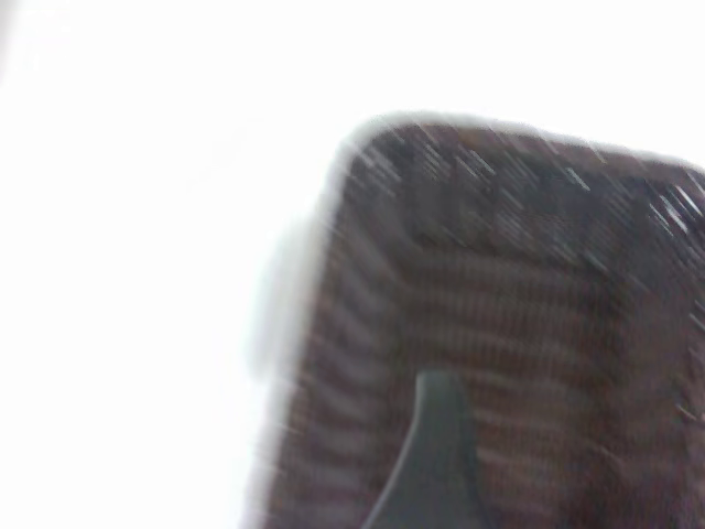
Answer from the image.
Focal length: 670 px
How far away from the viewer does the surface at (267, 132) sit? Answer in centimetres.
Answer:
52.3 cm
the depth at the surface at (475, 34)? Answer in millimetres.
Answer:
515 mm
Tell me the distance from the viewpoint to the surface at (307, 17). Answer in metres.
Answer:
0.541 m
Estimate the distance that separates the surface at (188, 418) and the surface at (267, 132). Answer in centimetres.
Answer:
22.1 cm
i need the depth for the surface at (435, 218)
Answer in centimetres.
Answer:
43.4 cm
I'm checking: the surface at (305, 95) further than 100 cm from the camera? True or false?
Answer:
False
